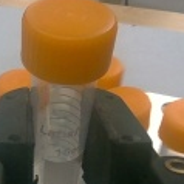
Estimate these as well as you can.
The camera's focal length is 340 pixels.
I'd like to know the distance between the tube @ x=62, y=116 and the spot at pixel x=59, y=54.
0.7 inches.

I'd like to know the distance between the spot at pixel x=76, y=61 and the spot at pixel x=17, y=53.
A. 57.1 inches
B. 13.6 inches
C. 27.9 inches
B

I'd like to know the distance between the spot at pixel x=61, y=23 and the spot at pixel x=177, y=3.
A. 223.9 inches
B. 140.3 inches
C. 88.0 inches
C

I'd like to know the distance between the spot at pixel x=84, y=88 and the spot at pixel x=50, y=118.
0.5 inches.

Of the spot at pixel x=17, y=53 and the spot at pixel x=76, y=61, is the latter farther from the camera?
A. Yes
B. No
B

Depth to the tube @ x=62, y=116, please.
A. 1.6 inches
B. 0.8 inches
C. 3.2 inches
C

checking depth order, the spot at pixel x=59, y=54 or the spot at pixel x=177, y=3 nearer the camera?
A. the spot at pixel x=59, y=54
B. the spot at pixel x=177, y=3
A

